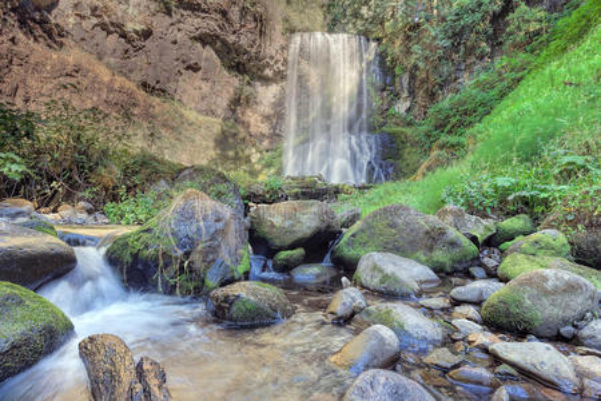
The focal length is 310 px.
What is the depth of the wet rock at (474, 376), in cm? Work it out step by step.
Opposite edges: (448, 374), (501, 382)
Actual size ≈ 31.3 cm
Size in the image = √((501 - 448)² + (382 - 374)²) = 54 px
Depth = focal length × actual size / size in the image = 310 × 31.3 / 54 = 179.7 cm
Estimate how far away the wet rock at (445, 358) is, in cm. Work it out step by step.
Opposite edges: (428, 353), (461, 362)
Actual size ≈ 22.5 cm
Size in the image = √((461 - 428)² + (362 - 353)²) = 34 px
Depth = focal length × actual size / size in the image = 310 × 22.5 / 34 = 205.1 cm
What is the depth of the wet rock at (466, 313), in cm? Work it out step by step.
Opposite edges: (451, 311), (481, 317)
Actual size ≈ 26.7 cm
Size in the image = √((481 - 451)² + (317 - 311)²) = 31 px
Depth = focal length × actual size / size in the image = 310 × 26.7 / 31 = 267.0 cm
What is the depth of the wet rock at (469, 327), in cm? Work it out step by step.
Opposite edges: (451, 319), (482, 331)
Actual size ≈ 26.2 cm
Size in the image = √((482 - 451)² + (331 - 319)²) = 33 px
Depth = focal length × actual size / size in the image = 310 × 26.2 / 33 = 246.1 cm
